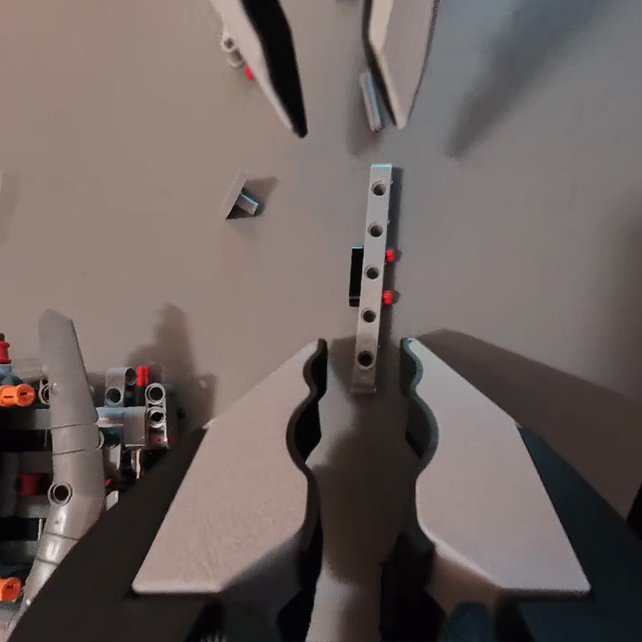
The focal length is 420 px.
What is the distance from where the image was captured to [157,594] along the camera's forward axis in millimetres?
59

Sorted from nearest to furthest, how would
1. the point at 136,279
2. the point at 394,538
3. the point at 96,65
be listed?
the point at 394,538 → the point at 136,279 → the point at 96,65

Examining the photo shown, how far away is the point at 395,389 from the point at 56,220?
161 mm

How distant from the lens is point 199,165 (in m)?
0.193

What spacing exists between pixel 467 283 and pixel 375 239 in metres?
0.038

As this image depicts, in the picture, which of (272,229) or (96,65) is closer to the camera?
(272,229)

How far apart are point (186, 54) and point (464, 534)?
0.723 feet

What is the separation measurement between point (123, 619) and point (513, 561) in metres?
0.058

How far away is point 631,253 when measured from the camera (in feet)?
0.476

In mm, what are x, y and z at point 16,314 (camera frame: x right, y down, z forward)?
(-125, 1, 193)

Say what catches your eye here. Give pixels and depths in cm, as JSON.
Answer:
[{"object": "grey beam", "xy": [372, 267], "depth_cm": 15.8}, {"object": "table", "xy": [80, 158], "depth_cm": 20.6}]

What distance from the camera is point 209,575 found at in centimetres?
6.1

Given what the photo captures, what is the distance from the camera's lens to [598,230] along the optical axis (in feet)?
0.492

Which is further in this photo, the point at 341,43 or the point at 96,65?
the point at 96,65

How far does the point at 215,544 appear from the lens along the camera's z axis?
66 millimetres

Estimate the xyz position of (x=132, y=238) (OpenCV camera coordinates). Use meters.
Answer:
(-0.076, -0.031, 0.191)

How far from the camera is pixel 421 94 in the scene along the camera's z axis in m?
0.180

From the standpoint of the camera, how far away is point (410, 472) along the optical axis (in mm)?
141
